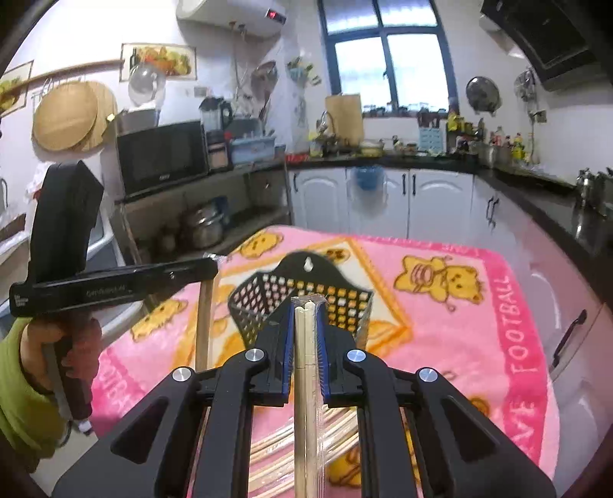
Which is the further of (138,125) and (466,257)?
(138,125)

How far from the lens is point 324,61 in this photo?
159.5 cm

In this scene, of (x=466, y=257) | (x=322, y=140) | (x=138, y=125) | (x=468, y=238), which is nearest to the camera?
(x=466, y=257)

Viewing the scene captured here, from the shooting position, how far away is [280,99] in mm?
1646

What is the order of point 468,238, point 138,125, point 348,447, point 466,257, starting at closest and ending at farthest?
point 348,447
point 466,257
point 138,125
point 468,238

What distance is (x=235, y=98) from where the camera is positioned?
4.845ft

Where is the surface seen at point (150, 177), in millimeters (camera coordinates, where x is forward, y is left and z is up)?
(757, 612, 296)

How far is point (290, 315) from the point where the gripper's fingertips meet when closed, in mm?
26

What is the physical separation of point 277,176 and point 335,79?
45.30 inches

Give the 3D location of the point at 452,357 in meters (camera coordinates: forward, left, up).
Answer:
(0.275, -0.223, -0.160)

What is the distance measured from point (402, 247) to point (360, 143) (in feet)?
4.28

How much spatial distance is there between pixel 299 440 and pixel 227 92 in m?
1.92

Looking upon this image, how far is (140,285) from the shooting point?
0.387ft

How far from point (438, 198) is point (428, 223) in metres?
0.18

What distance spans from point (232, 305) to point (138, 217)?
44.32 inches

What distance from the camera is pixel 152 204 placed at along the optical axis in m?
1.11

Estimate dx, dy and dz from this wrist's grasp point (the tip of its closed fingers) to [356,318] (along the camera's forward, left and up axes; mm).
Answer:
(168, -68, -52)

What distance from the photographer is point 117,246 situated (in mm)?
737

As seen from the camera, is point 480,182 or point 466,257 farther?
point 480,182

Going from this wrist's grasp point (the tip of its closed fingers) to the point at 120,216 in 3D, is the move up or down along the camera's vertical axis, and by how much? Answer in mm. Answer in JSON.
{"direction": "up", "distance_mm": 170}

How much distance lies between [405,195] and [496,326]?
1.16 meters

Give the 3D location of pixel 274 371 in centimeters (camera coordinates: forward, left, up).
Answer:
(7.2, 1.0, -4.1)

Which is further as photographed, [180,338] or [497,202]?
[497,202]

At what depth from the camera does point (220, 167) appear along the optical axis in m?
1.11

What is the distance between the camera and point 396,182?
1.31m

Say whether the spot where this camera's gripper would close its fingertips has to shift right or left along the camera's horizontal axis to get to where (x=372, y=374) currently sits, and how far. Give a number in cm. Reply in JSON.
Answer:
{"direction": "right", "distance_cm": 2.2}

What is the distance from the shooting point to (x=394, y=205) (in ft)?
4.53
